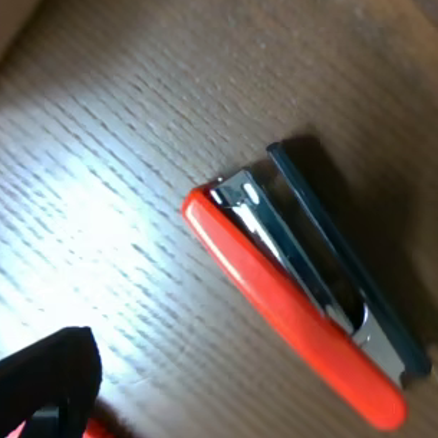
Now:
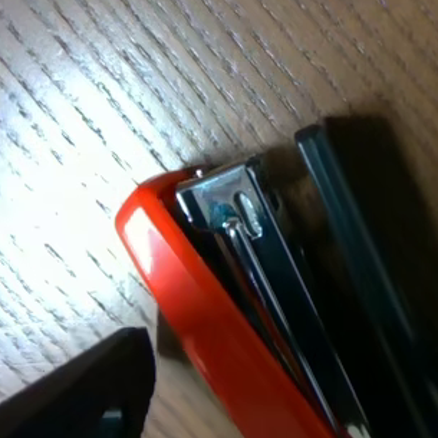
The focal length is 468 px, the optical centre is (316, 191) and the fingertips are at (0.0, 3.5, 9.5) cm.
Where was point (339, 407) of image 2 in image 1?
[315, 291]
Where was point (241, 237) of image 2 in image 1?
[248, 207]
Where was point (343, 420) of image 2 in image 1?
[320, 300]
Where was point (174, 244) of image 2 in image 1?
[214, 215]
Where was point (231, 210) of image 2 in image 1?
[240, 194]
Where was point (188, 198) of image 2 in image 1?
[217, 192]
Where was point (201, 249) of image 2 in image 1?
[228, 216]
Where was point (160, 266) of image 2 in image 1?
[208, 228]
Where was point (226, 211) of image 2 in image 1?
[238, 195]
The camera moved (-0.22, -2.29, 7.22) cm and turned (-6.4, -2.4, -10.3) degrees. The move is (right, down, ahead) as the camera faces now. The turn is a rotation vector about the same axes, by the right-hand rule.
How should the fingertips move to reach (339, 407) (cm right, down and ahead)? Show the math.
In image 1: (315, 291)
Lens distortion: small
Corrected for the turn = (315, 291) rotated by (6.4, 2.4, 10.3) degrees = (321, 238)
Disparity in y = 238 - 407 = -169 px
Pixels from centre = 238 - 191 = 47 px
Depth = (focal length * move down - pixels from centre * move ahead) / disparity = (468 * (-2.29) - 47 * 7.22) / (-169) = (-1071.72 - 339.34) / (-169) = -1411.06 / (-169) = 8.3 cm
Right of the camera = (x - centre x) * depth / focal length = (339 - 316) * 8.3 / 468 = 0.4 cm
Down from the camera = (y - centre y) * depth / focal length = (407 - 191) * 8.3 / 468 = 3.8 cm
Offset = (right, down, depth) - fingertips = (0.4, 3.8, 8.3) - (0.0, 3.5, 9.5) = (0.4, 0.3, -1.2) cm
Between the fingers? yes
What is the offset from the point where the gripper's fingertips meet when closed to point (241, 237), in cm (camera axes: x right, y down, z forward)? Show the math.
In image 1: (248, 207)
Lens distortion: small
Corrected for the turn = (248, 207) rotated by (6.4, 2.4, 10.3) degrees = (271, 144)
Disparity in y = 144 - 237 = -93 px
Pixels from centre = 144 - 191 = -47 px
Depth = (focal length * move down - pixels from centre * move ahead) / disparity = (468 * (-2.29) - (-47) * 7.22) / (-93) = (-1071.72 - (-339.34)) / (-93) = -732.38 / (-93) = 7.9 cm
Right of the camera = (x - centre x) * depth / focal length = (241 - 316) * 7.9 / 468 = -1.3 cm
Down from the camera = (y - centre y) * depth / focal length = (237 - 191) * 7.9 / 468 = 0.8 cm
Offset = (right, down, depth) - fingertips = (-1.3, 0.8, 7.9) - (0.0, 3.5, 9.5) = (-1.3, -2.7, -1.6) cm
Between the fingers? no
